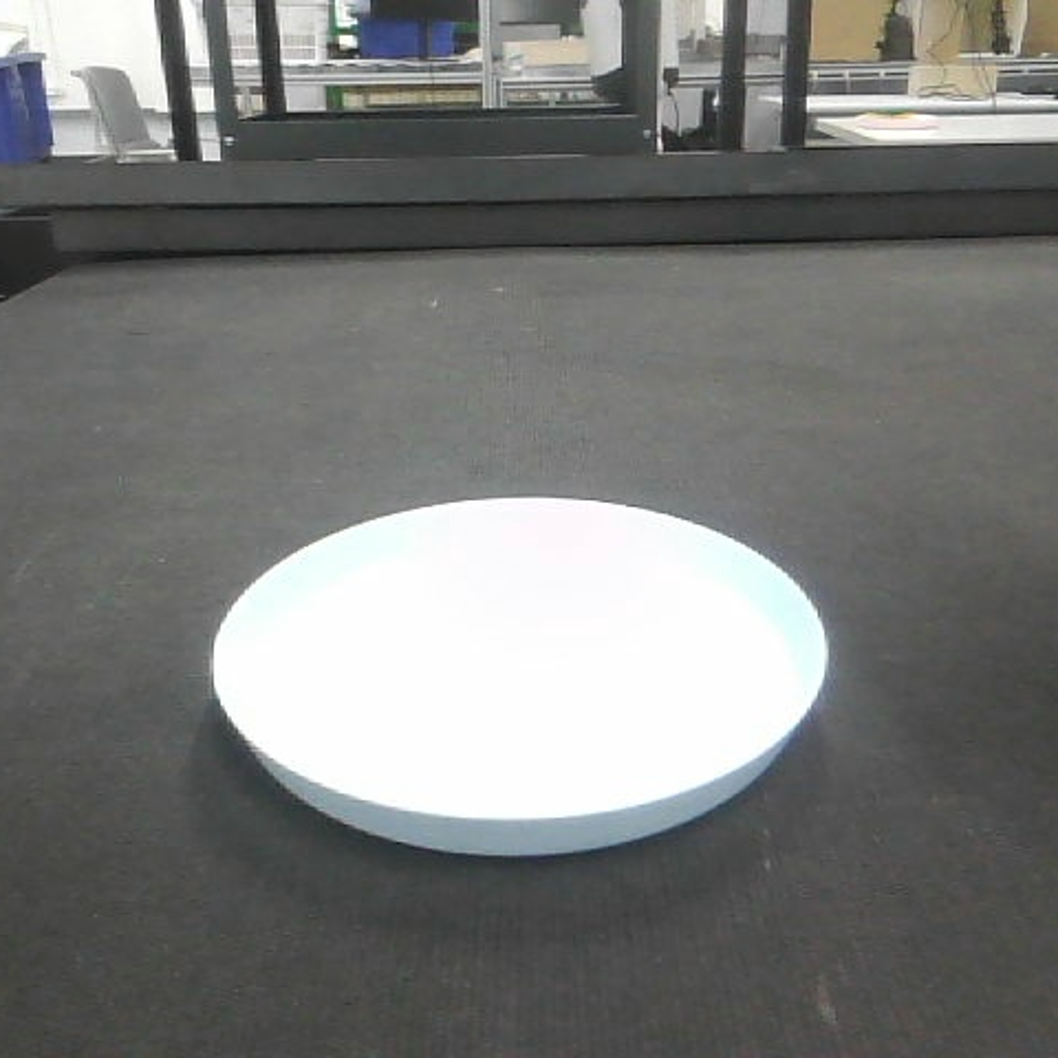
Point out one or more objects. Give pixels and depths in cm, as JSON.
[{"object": "black metal frame rack", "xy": [278, 133], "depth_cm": 175.5}]
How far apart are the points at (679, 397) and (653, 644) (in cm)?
27.9
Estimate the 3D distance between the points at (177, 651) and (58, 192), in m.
0.795
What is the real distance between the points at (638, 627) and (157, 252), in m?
0.819
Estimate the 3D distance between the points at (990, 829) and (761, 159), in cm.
81.2
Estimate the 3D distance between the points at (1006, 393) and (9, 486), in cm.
52.0
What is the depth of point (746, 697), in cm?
32.7
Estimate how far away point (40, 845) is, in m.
0.276
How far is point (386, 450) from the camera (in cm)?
53.7
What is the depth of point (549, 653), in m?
0.351
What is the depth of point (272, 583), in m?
0.363
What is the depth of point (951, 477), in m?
0.495
